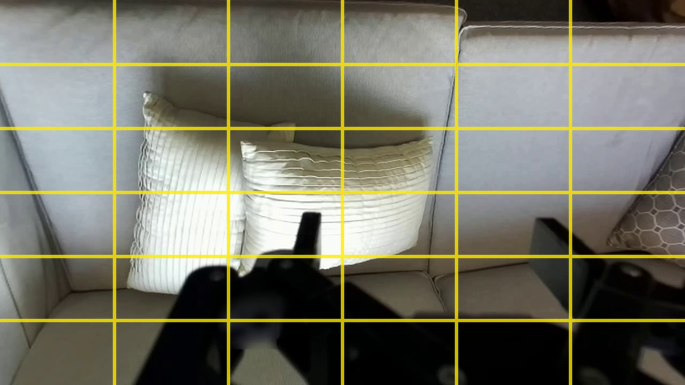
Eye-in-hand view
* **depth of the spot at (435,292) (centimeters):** 99.5
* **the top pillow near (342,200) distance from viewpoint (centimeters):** 68.7
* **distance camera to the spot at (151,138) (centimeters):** 68.1
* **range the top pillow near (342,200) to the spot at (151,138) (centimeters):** 34.9
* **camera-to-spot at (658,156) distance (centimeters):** 100.4
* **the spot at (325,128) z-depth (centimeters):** 81.2
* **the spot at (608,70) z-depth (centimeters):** 87.5
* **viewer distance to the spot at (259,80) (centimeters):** 75.5
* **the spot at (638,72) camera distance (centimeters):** 88.9
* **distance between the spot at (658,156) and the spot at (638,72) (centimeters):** 25.4
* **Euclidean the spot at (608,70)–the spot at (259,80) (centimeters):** 76.3
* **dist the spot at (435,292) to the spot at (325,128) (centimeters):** 50.6
